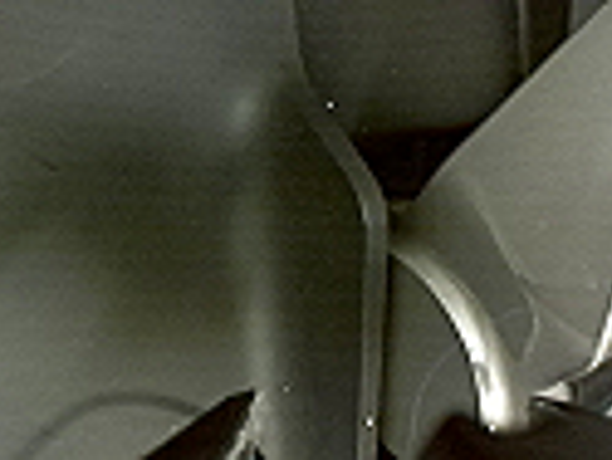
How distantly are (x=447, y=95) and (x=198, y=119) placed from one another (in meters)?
0.163

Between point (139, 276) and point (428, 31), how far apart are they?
197mm

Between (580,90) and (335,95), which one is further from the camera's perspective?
(335,95)

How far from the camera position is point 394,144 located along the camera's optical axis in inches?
9.51

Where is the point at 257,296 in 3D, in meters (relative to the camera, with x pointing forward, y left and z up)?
(0.174, 0.019, -0.026)

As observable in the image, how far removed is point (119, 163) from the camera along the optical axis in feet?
0.472

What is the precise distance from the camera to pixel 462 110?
0.265 metres

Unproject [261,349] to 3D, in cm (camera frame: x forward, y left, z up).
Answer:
(18.1, 1.8, -5.0)

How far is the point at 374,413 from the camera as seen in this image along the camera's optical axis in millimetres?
182

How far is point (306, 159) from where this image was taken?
158 millimetres

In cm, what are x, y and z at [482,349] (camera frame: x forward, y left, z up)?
(14.1, -5.7, -3.9)

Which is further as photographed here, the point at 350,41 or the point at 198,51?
the point at 350,41

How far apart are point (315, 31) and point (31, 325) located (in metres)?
0.168

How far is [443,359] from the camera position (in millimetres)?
155

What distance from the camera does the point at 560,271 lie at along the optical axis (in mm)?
122

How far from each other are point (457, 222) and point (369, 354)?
62mm

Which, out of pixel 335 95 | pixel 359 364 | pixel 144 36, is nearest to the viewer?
pixel 144 36

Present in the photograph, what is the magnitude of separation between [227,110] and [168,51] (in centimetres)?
2.6

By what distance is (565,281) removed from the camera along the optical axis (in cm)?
12.2

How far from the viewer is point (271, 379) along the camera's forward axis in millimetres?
186

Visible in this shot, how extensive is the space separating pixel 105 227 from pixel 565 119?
141mm

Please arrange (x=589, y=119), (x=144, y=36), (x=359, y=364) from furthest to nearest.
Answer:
(x=359, y=364)
(x=144, y=36)
(x=589, y=119)
